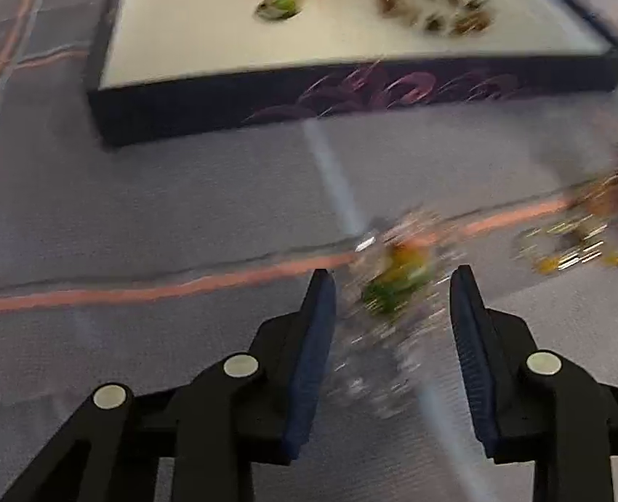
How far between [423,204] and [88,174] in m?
0.138

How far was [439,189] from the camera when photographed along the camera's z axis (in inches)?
6.82

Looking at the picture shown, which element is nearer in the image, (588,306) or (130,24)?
(588,306)

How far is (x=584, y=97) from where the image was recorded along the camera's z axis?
21.3 cm

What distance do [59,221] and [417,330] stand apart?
138 millimetres

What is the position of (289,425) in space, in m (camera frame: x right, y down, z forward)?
(-0.004, 0.031, 0.074)

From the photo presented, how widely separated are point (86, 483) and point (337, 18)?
0.251 meters

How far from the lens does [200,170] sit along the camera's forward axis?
0.571 ft

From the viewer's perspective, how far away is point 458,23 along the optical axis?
0.228 metres

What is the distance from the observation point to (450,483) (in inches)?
4.53

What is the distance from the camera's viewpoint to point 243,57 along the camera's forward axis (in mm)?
210

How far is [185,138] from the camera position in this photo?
0.182m

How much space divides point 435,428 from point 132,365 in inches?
3.68

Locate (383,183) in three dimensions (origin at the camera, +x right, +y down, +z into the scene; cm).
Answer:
(2.9, -2.7, 17.4)

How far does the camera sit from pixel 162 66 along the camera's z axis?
8.01 inches

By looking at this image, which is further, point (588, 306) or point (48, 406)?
point (588, 306)

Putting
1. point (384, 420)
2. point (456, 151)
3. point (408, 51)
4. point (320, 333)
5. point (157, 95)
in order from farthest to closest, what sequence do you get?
point (408, 51) → point (456, 151) → point (157, 95) → point (384, 420) → point (320, 333)

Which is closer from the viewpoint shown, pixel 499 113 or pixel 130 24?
pixel 499 113

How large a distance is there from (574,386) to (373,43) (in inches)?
8.21

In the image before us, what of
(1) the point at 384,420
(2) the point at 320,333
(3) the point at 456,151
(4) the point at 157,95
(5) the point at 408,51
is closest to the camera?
(2) the point at 320,333

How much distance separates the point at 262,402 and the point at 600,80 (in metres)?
0.251

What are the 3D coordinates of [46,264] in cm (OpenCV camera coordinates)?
(-9.8, 1.0, 14.6)

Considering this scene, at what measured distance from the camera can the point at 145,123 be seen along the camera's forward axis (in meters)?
0.171
